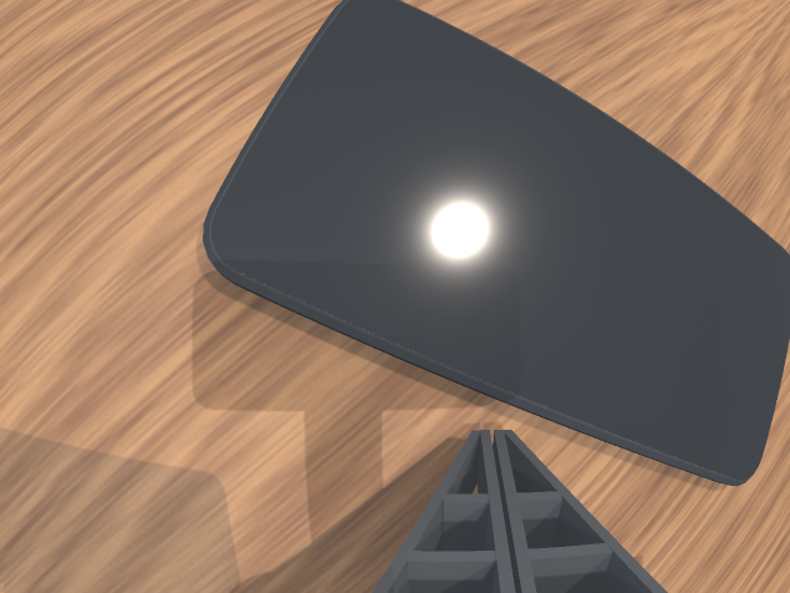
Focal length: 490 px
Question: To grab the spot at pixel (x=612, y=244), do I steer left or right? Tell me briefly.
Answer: The spot at pixel (x=612, y=244)? right.

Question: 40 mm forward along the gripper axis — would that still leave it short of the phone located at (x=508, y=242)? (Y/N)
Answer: N

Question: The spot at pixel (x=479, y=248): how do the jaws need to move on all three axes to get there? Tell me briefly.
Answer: Should be 2 mm left, 38 mm up and 17 mm forward.

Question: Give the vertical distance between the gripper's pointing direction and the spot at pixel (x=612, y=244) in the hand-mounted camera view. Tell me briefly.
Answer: Target offset 37 mm up.

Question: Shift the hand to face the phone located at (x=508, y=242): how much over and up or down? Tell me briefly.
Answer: 4 mm right and 39 mm up should do it.

